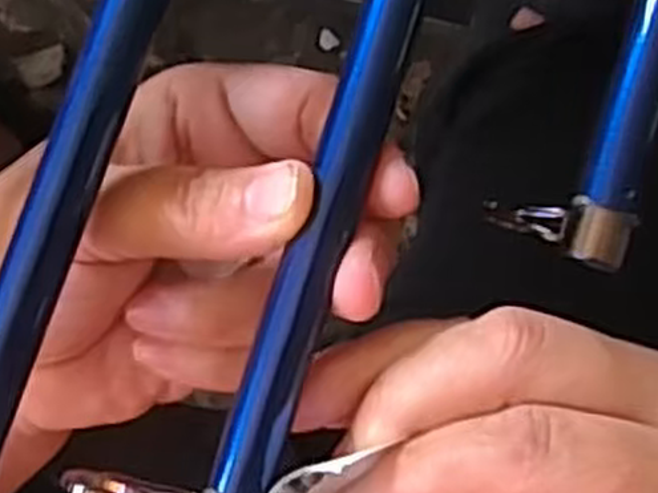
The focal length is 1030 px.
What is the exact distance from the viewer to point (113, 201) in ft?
0.666

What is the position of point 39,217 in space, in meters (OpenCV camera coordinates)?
(-0.054, -0.006, 0.192)

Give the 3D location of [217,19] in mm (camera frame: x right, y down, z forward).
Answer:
(-111, -226, 1003)

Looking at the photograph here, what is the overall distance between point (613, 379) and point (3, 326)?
0.113 m

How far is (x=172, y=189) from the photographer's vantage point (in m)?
0.203

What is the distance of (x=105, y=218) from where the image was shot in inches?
7.99

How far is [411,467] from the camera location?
191 mm

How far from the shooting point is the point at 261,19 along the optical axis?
3.304 ft

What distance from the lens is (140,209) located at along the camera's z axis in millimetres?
202

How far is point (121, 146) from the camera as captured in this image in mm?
228

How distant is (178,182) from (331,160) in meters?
0.031

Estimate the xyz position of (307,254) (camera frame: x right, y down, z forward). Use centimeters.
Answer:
(-0.4, 0.1, 19.6)

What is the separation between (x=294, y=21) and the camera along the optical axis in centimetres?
100.8

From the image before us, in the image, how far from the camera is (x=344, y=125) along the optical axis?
197 mm

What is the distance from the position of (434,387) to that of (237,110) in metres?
0.078
